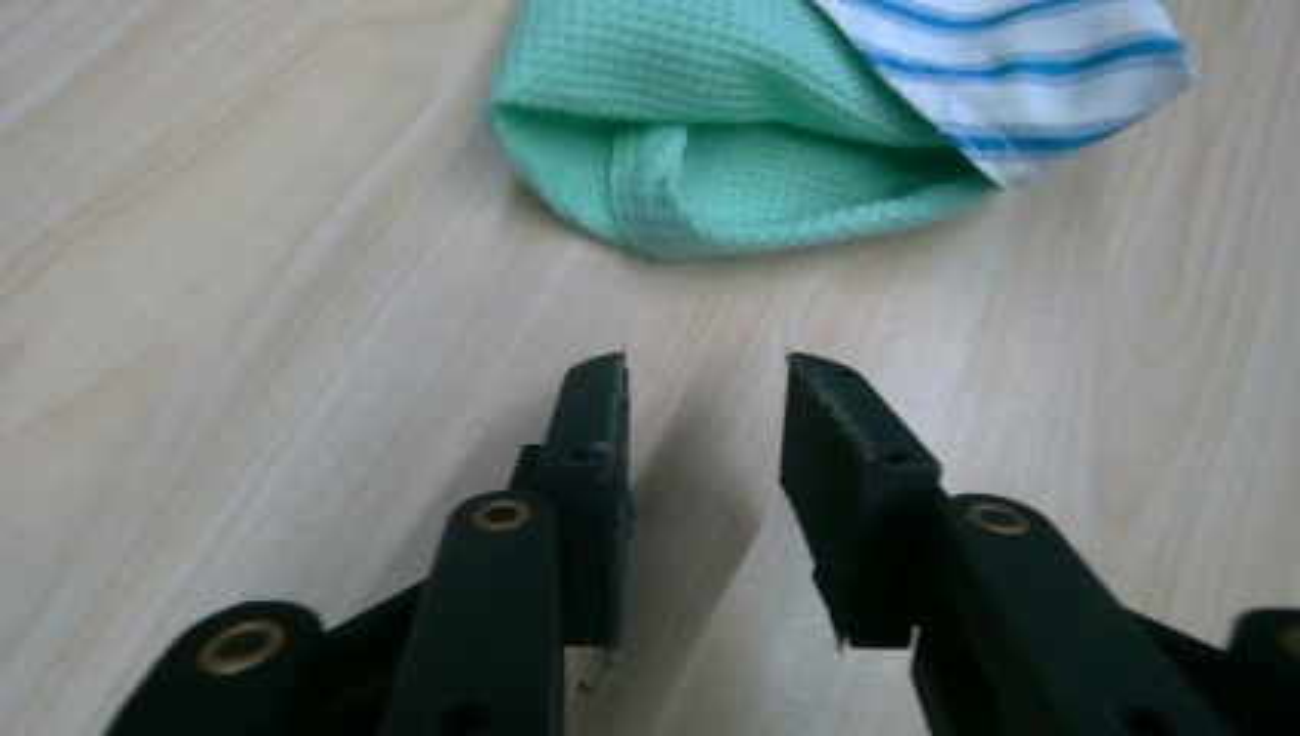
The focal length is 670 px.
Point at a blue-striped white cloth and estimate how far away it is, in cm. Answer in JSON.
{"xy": [1031, 75], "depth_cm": 12.4}
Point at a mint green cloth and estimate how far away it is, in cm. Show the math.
Pixel: (706, 133)
Edge pixels: (495, 128), (936, 128)
Size in pixels = 936 − 495 = 441 px
True size ≈ 8.6 cm
Depth = focal length × true size / size in pixels = 670 × 8.6 / 441 = 13.1 cm
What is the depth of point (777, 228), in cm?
13.0
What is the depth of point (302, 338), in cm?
11.9
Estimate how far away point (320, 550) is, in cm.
10.8
